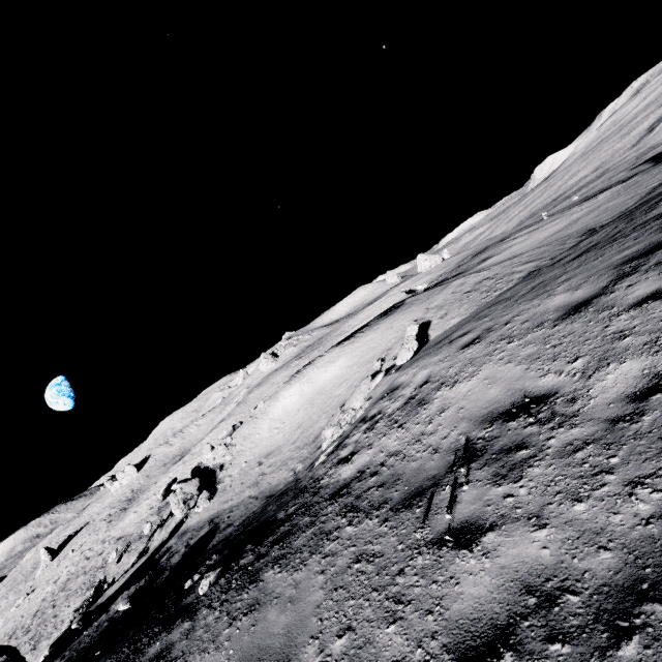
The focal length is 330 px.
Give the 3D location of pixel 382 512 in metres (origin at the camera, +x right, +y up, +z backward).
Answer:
(0.70, -2.49, -4.54)

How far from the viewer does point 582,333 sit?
188 inches

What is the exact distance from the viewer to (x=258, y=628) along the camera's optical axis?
408 cm

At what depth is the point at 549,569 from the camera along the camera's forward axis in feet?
7.84

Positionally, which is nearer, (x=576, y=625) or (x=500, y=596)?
(x=576, y=625)

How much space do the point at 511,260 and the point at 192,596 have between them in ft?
46.0

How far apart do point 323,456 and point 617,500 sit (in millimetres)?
6971

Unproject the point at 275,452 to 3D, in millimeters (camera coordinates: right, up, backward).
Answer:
(-2501, -5493, -14961)

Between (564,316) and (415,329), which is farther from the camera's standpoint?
(415,329)

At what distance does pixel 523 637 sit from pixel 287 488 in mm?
8623

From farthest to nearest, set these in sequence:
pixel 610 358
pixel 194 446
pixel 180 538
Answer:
1. pixel 194 446
2. pixel 180 538
3. pixel 610 358

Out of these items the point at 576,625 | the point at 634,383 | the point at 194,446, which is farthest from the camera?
the point at 194,446

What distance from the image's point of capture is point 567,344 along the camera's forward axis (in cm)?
477

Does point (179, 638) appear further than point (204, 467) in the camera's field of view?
No

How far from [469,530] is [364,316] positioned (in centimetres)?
3236

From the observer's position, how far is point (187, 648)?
4.75 meters

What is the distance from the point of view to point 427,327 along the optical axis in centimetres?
1246

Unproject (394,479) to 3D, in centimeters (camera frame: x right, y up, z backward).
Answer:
(99, -230, -513)

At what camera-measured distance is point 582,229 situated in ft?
42.0

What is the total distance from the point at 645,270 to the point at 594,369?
2.60m

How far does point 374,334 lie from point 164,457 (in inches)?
2130

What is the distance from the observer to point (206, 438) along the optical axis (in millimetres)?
43125

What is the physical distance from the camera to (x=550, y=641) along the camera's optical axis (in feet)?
6.60
